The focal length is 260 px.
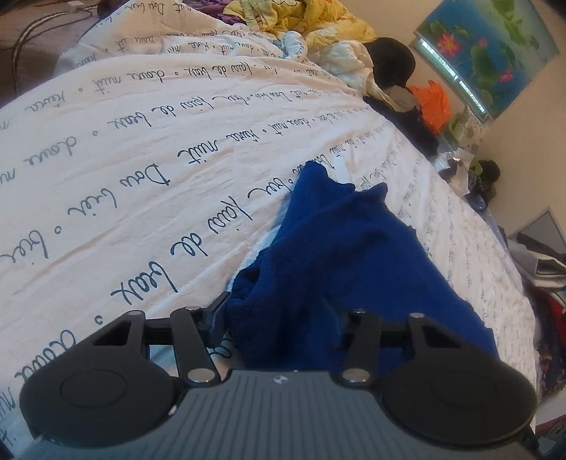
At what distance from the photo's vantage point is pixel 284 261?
177 millimetres

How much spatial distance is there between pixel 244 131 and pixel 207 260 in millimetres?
164

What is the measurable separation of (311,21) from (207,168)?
0.79 m

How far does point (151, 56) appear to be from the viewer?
9.74 inches

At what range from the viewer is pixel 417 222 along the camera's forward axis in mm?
377

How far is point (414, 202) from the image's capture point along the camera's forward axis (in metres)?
0.42

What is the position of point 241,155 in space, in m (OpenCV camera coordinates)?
(-0.036, -0.079, 0.244)

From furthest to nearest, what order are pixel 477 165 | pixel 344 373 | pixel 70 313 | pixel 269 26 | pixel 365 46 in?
pixel 477 165 → pixel 365 46 → pixel 269 26 → pixel 70 313 → pixel 344 373

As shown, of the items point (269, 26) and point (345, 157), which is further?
point (269, 26)

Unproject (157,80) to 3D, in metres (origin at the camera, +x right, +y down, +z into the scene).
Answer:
(-0.140, -0.183, 0.242)

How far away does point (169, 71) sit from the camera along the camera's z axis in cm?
25.8

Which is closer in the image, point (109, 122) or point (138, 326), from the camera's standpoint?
point (138, 326)

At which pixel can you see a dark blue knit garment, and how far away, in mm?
(353,255), 225 mm

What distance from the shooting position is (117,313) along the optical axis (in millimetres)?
123

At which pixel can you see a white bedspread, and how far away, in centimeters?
[141,141], 19.1 centimeters

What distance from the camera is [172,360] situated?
0.12 metres

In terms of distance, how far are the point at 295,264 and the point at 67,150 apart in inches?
7.85

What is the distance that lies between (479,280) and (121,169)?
0.61 meters

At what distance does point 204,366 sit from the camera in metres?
0.06
